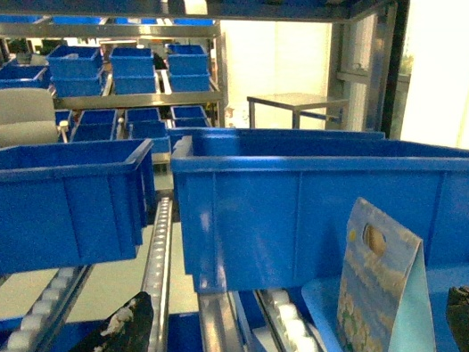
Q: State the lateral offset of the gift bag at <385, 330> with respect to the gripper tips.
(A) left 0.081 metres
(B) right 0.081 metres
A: B
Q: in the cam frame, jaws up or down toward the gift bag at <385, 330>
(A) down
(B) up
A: A
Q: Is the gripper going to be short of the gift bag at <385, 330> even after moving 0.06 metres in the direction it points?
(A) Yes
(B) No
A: A
